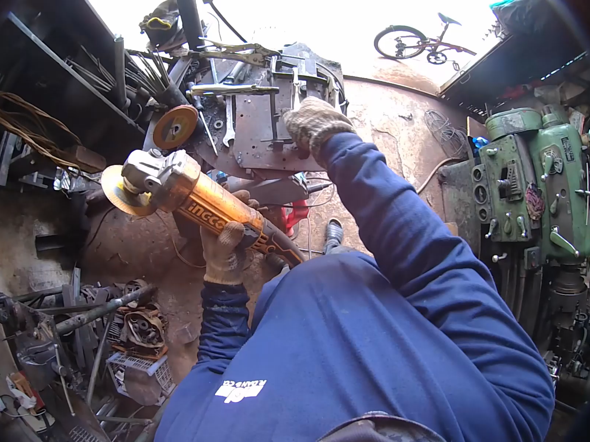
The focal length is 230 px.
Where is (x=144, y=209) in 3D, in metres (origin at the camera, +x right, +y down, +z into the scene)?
(-0.196, -0.016, 0.251)

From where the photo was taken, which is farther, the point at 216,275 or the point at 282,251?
the point at 282,251

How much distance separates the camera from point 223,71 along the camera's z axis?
54.7cm

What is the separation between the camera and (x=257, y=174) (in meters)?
0.52

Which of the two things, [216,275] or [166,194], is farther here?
[216,275]

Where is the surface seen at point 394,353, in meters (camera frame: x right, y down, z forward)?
(0.095, 0.123, 0.171)

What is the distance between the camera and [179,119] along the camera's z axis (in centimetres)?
39.4

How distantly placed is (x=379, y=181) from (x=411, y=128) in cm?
162.3

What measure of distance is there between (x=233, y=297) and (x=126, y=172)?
255mm

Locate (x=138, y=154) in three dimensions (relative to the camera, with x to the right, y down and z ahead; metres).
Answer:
(-0.199, -0.087, 0.231)

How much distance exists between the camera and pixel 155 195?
24.2 cm

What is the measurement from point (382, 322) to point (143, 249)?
1.50m

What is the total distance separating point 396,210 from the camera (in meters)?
0.24

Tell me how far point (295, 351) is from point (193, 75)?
756 millimetres

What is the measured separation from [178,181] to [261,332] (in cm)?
22.8

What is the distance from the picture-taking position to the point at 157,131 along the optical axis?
0.37 metres

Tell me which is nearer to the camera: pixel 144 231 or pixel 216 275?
pixel 216 275

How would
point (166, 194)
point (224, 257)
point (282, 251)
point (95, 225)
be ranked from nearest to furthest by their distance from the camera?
point (166, 194), point (224, 257), point (282, 251), point (95, 225)

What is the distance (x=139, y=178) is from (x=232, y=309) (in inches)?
9.83

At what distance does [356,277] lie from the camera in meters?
0.31

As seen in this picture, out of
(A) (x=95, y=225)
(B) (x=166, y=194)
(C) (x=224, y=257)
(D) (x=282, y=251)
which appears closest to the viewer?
(B) (x=166, y=194)

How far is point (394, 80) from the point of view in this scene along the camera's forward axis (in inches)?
59.87

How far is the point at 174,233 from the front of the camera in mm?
1287
